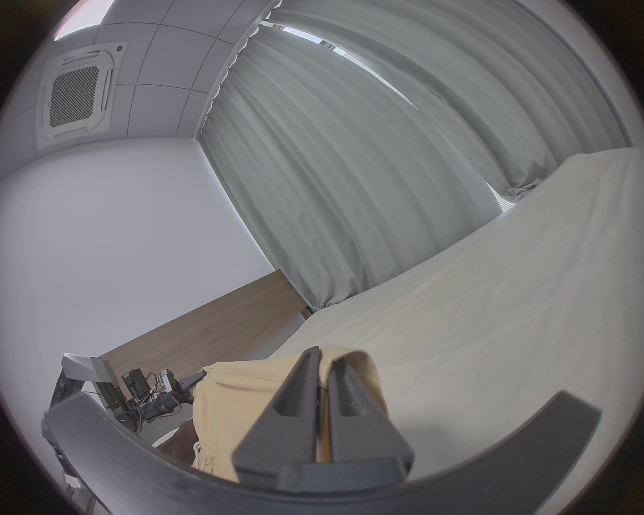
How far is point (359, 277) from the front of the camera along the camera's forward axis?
1113 millimetres

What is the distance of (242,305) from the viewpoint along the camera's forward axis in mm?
1094

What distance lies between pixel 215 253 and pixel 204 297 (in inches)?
14.54

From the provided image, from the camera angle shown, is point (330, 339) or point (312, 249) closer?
point (330, 339)

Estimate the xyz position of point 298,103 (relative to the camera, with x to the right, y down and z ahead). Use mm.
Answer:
(-155, -1038, 930)

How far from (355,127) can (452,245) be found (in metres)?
0.820

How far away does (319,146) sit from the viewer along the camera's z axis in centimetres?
96.9

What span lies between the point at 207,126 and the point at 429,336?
2596 millimetres

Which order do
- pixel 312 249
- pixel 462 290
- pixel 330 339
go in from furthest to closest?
1. pixel 312 249
2. pixel 330 339
3. pixel 462 290

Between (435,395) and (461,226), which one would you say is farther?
(461,226)

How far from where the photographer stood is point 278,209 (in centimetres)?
130.9

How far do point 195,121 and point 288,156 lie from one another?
1.636 m

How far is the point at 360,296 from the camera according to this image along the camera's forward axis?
104.3 centimetres

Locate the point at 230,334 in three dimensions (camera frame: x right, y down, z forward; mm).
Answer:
(-552, 469, 943)

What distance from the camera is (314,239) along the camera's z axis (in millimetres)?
1220

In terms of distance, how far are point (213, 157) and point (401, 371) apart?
2.232 metres

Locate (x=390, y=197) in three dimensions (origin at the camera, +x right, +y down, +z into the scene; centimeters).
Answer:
(37.4, -32.1, 86.7)

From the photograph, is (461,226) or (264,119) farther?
(264,119)

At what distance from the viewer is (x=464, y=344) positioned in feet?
0.775

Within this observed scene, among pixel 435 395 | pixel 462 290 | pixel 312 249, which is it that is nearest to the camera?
pixel 435 395

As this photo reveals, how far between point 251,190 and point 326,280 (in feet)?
3.185

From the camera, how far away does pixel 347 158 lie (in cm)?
90.6

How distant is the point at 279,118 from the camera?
1.025 metres
